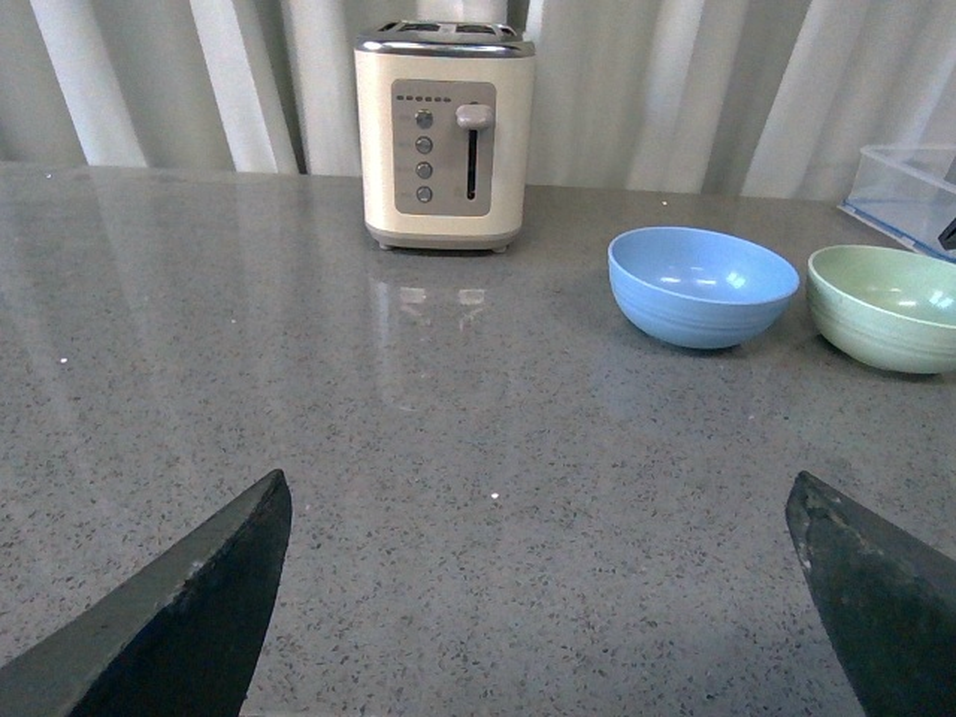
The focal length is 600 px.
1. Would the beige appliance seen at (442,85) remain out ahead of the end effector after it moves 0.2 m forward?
yes
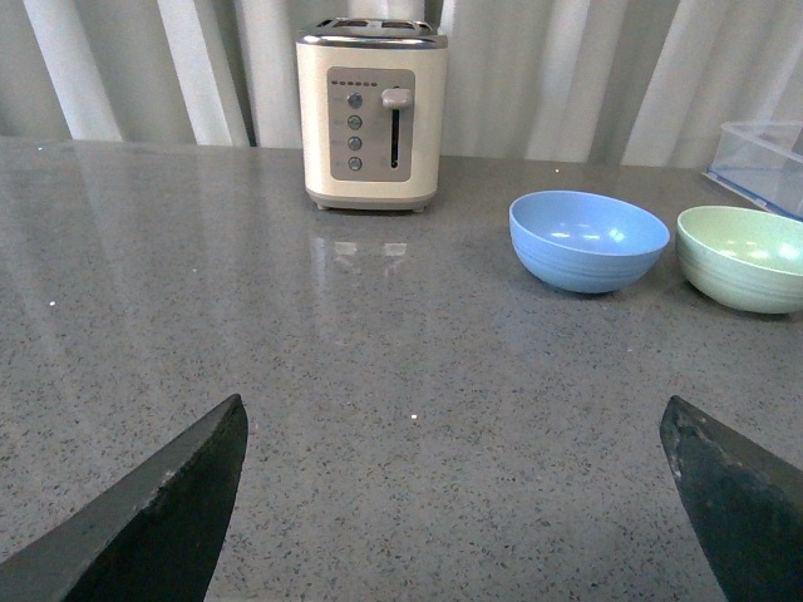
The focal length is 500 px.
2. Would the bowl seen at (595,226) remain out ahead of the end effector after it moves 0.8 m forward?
no
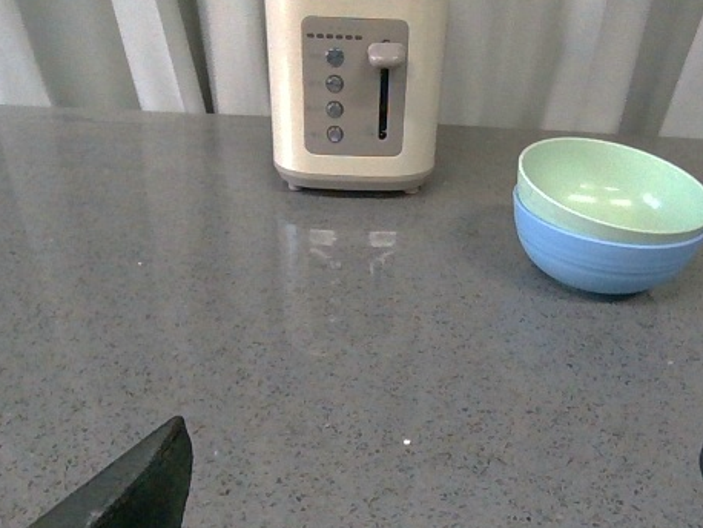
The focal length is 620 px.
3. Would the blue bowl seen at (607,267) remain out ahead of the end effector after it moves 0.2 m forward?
yes
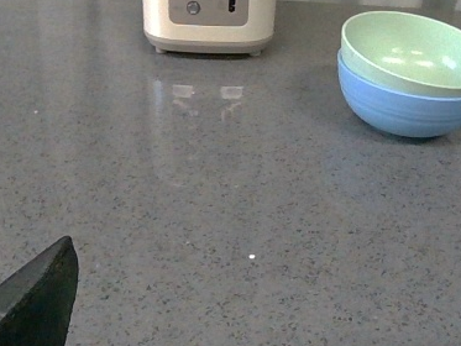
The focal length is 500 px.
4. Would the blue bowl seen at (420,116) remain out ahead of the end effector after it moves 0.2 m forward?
yes
